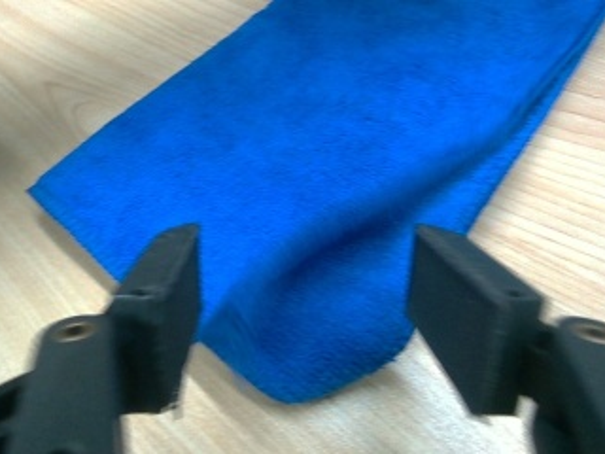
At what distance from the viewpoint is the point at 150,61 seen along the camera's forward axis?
219mm

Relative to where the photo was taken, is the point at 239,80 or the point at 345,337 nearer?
the point at 345,337

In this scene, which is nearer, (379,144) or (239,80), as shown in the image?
(379,144)

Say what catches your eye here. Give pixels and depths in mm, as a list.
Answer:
- cloth (324, 218): 148 mm

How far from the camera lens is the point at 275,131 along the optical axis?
18.0 centimetres

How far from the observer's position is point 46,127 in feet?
0.65

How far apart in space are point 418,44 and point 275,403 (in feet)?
0.57

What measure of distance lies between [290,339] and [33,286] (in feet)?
0.35

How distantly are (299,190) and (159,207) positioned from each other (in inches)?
2.22

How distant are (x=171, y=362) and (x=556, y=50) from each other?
0.22 meters

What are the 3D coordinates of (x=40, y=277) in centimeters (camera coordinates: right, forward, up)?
(-10.3, 15.4, -2.0)

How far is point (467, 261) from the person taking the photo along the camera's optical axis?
8.1 cm

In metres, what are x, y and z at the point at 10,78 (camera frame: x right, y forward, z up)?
(-0.165, 0.218, 0.084)

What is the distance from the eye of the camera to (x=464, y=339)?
0.08m

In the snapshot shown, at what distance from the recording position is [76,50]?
22.8 cm

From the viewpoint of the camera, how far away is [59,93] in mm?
209

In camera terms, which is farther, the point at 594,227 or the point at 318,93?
the point at 318,93

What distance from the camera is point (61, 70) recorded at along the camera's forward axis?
21.9cm
